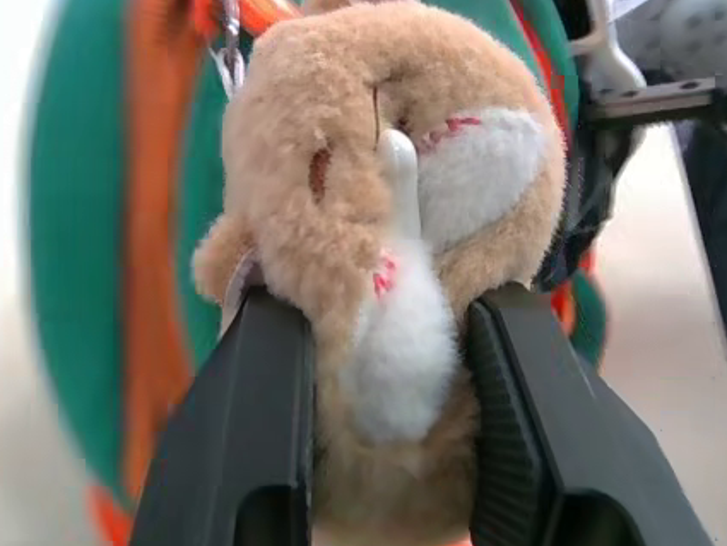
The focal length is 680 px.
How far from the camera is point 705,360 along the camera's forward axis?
39.3 centimetres

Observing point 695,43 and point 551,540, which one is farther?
point 695,43

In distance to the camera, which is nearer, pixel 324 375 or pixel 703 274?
pixel 324 375

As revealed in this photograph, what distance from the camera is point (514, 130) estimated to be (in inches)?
3.37

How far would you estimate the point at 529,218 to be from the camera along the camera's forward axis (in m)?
0.086

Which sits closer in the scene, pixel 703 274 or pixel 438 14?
pixel 438 14

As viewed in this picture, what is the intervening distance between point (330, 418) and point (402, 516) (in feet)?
0.048

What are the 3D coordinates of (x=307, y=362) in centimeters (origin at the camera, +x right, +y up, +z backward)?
(-0.6, -0.9, -7.0)

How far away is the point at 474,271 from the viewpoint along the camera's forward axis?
0.269 feet

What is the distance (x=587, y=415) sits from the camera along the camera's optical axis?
6.7 centimetres

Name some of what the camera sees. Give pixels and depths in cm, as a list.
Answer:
- tan plush toy [384,173]: 7.9 cm

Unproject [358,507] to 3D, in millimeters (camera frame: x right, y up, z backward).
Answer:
(-1, -27, -78)

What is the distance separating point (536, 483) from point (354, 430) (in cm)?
2.1

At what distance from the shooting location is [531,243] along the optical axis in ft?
0.283

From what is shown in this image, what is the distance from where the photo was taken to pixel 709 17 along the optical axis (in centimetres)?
30.2

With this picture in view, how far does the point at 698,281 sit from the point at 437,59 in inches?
16.42

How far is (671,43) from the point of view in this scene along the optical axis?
1.018 ft
